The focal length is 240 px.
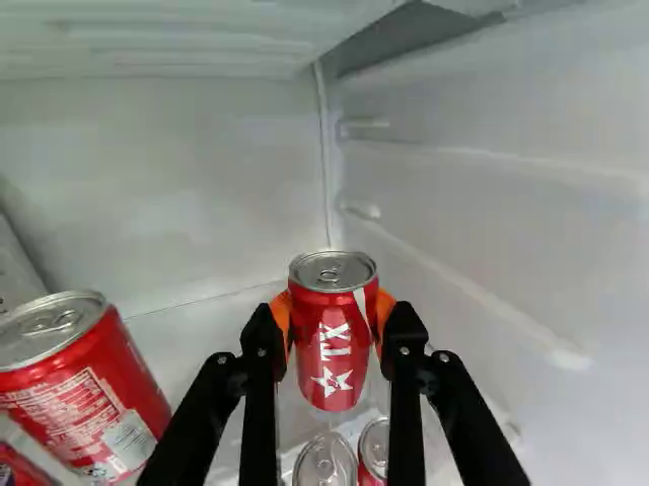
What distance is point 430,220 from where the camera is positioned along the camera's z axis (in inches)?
7.32

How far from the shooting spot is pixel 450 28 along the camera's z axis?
140mm

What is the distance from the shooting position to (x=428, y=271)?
0.199 metres

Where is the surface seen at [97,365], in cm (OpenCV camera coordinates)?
(-10.7, 5.1, 10.7)

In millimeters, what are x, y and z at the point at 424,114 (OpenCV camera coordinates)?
(64, -99, 171)

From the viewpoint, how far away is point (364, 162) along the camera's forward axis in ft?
0.825

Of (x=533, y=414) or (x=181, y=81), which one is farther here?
(x=181, y=81)

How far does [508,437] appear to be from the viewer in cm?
15.9

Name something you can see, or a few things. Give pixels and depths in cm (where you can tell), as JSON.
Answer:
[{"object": "larger-looking red can", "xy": [77, 390], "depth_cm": 10.1}, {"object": "upright red can", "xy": [334, 370]}]

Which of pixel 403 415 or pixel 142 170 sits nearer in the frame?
pixel 403 415

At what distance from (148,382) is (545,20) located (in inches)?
10.63

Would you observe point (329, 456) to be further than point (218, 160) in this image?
No

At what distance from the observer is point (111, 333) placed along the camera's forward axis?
0.373ft

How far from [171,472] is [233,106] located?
288 millimetres

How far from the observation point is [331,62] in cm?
26.6

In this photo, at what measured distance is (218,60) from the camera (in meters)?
0.176

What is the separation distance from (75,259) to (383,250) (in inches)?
12.11

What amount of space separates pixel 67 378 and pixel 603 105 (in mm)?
246
